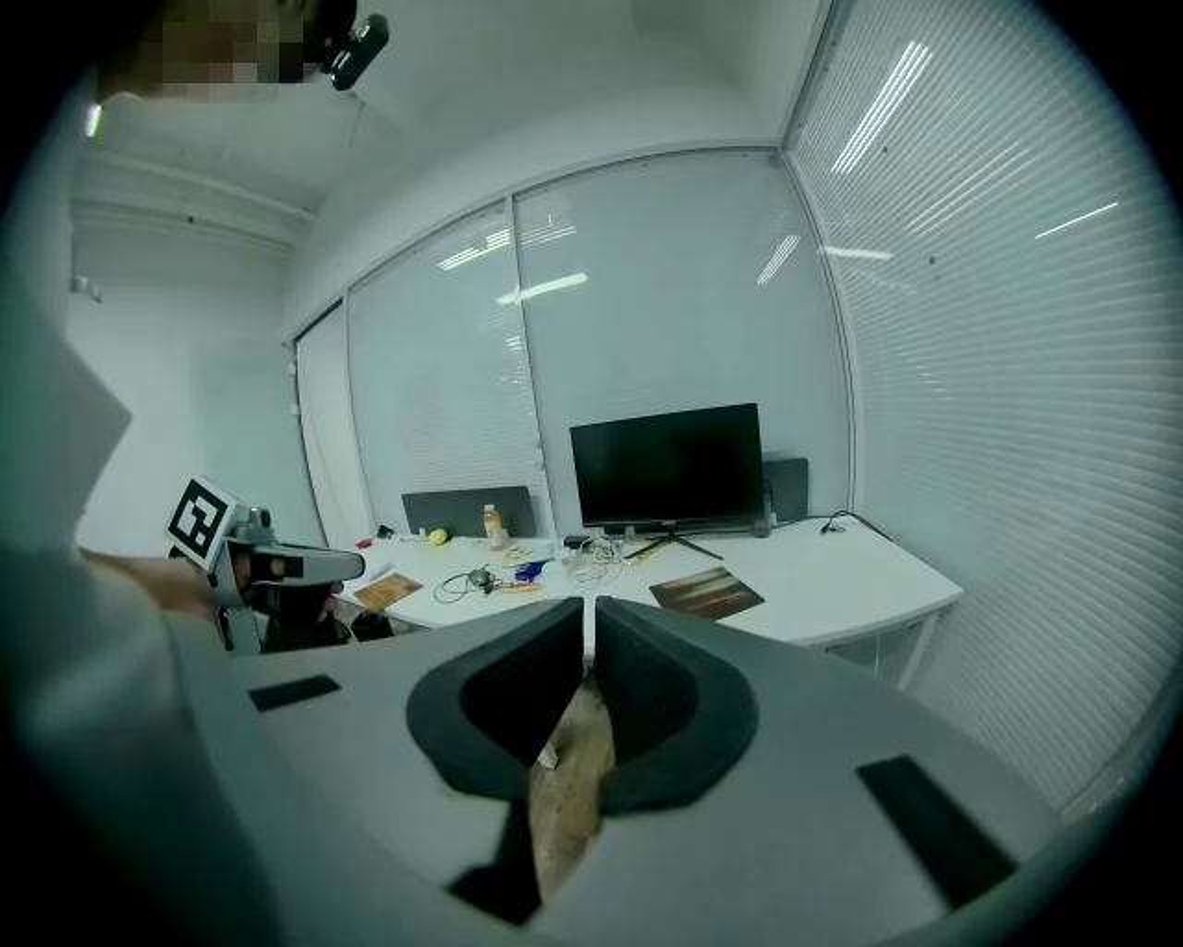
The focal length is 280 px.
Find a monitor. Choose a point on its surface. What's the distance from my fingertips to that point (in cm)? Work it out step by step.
Where the fingertips would meet: at (575, 601), depth ≈ 10.7 cm
Monitor: at (688, 465), depth ≈ 85.2 cm
Forward = object depth − fingertip depth = 85.2 − 10.7 = 74.5 cm
Right of the fingertips ≈ 30.8 cm
Down from the fingertips ≈ -6.7 cm
Straight-line distance = √(forward² + right² + down²) = √(74.5² + 30.8² + (-6.7)²) = 80.9 cm
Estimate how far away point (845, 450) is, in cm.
86.0
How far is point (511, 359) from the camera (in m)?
1.107
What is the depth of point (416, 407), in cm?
126.5
